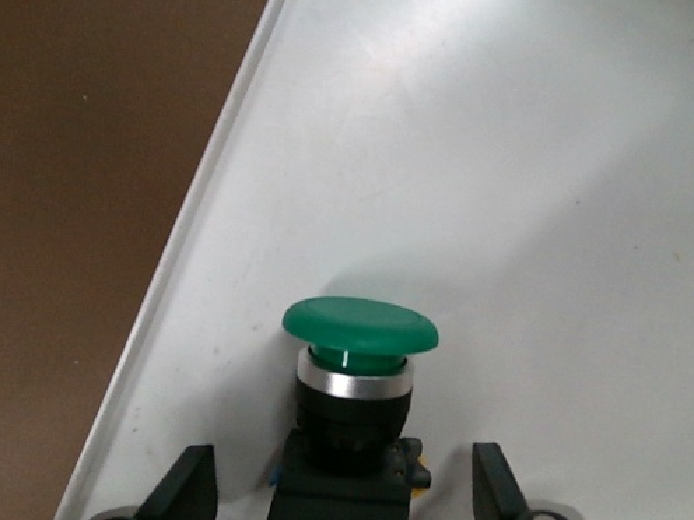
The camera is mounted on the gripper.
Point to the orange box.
This image doesn't seem to have an orange box in it.
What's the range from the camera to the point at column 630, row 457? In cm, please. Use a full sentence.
From the viewpoint of this photo, the point at column 630, row 457 is 15.9 cm away.
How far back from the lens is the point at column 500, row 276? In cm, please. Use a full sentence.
Relative to the camera, the point at column 500, row 276 sits at a depth of 15.6 cm.
